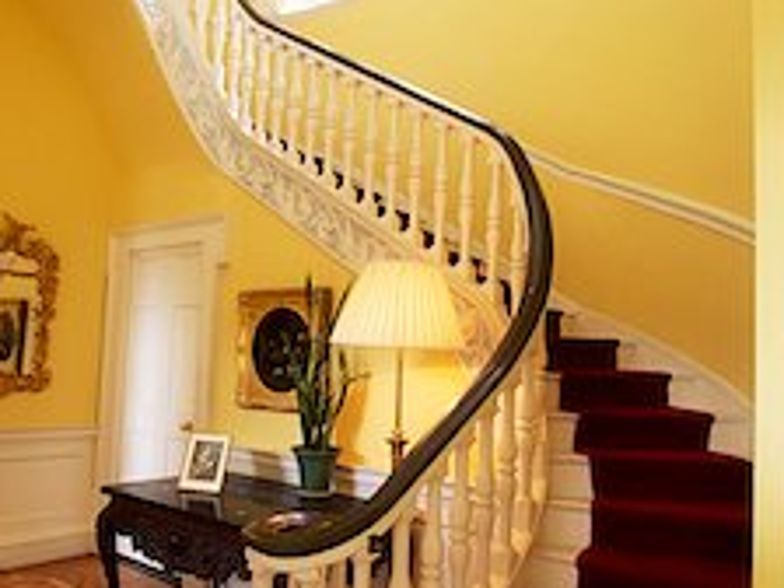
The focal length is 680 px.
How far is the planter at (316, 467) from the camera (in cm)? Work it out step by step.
Endpoints: (316, 446), (316, 496)
Actual size ≈ 20.3 cm
Size in the image = 496 - 446 = 50 px
Distance from the camera = focal length × actual size / size in the image = 680 × 20.3 / 50 = 276.1 cm
